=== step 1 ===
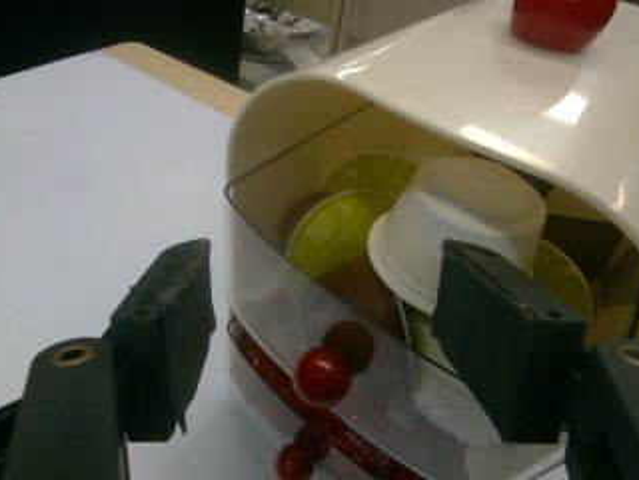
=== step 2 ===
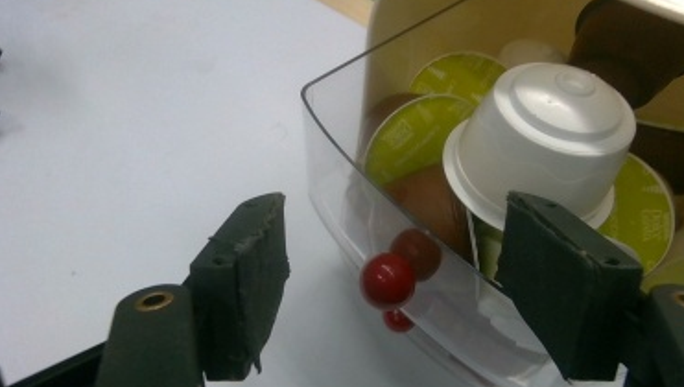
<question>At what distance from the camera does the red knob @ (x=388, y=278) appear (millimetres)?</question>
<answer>101 millimetres.</answer>
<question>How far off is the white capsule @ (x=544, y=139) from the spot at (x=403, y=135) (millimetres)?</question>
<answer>73 millimetres.</answer>
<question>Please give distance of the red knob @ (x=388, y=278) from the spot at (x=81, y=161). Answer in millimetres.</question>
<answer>296 millimetres.</answer>
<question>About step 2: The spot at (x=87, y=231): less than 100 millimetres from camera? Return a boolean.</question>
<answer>False</answer>
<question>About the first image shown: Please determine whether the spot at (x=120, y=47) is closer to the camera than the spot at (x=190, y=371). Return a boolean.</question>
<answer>False</answer>
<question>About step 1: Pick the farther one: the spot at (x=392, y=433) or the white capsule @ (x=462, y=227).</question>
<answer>The spot at (x=392, y=433).</answer>
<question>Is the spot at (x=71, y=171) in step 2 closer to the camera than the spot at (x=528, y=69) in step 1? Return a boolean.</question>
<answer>False</answer>
